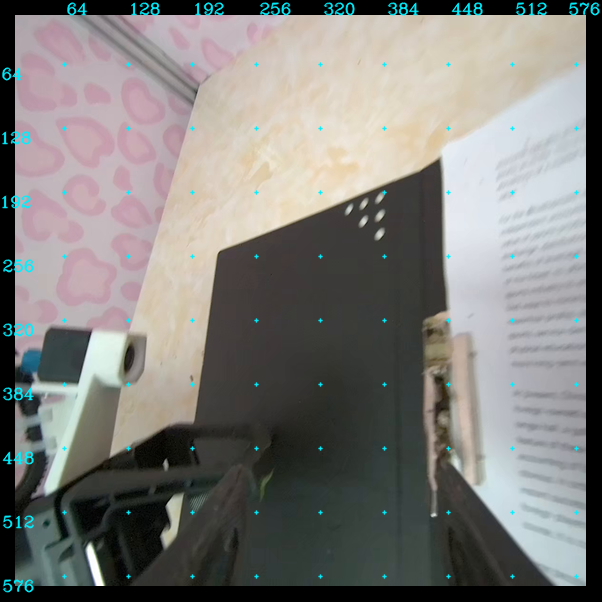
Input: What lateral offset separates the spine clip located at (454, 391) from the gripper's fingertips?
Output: Right: 2.6 in
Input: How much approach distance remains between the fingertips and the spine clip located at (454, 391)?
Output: About 3.0 in
